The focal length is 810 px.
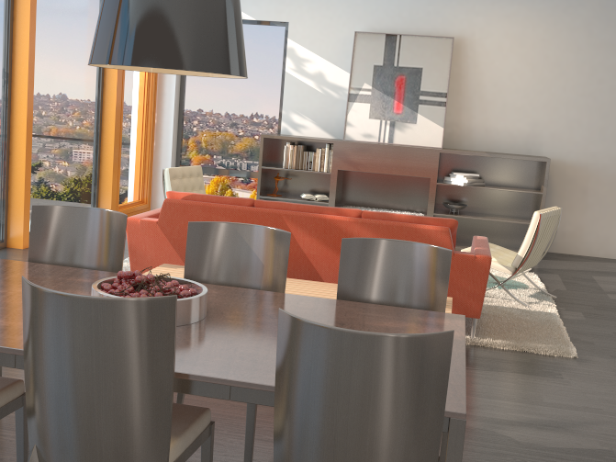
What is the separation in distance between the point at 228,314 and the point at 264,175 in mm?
7059

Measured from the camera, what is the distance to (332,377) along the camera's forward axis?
210 cm

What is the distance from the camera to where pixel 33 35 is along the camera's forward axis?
291 inches

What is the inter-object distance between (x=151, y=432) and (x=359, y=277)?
4.84ft

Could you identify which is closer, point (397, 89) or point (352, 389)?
point (352, 389)

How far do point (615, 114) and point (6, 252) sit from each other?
6.98m

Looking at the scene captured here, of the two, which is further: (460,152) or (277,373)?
(460,152)

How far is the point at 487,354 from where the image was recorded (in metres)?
5.39

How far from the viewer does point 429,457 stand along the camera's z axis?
2201 millimetres

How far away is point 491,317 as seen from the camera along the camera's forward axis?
6.28 m

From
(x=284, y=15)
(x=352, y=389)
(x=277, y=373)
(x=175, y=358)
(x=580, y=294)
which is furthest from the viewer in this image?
(x=284, y=15)

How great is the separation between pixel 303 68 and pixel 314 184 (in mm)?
1476

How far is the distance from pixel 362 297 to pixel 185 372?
134cm

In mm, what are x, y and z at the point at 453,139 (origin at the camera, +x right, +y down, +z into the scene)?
(1793, -1136, 10076)

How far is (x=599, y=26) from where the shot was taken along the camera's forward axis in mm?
9592

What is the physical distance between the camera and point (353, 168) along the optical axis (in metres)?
9.67

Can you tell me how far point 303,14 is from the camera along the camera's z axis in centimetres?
1022

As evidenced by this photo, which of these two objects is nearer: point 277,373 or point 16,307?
point 277,373

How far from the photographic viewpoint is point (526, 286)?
7580 millimetres

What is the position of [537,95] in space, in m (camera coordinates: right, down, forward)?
(2.77, -1.63, 9.83)

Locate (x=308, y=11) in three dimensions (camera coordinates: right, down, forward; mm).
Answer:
(0, -2759, 10204)

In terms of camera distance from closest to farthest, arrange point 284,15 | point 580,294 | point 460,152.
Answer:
1. point 580,294
2. point 460,152
3. point 284,15

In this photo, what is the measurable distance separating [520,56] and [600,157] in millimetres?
1543
